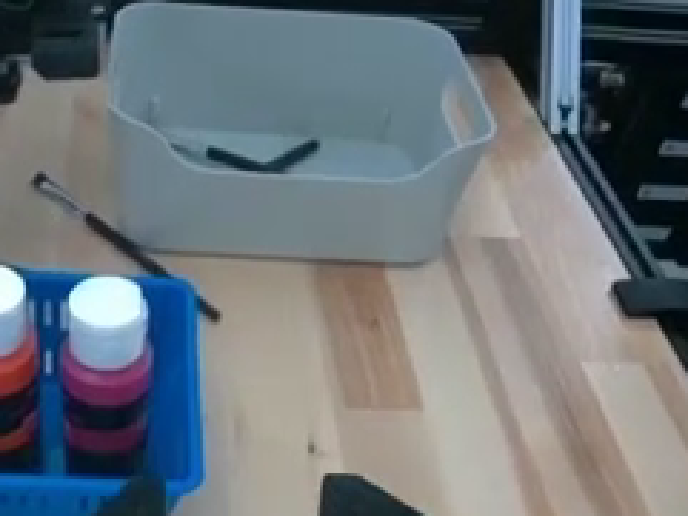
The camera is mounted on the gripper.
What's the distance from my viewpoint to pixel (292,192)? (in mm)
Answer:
It's about 474 millimeters away.
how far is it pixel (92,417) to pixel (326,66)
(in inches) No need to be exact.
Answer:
Close to 13 inches.
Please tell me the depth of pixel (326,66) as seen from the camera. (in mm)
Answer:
582 millimeters from the camera.
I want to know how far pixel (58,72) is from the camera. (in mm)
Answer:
Looks like 451 millimeters.
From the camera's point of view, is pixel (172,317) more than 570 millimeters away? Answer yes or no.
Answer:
No
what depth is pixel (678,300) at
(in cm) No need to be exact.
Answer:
Its depth is about 53 centimeters.
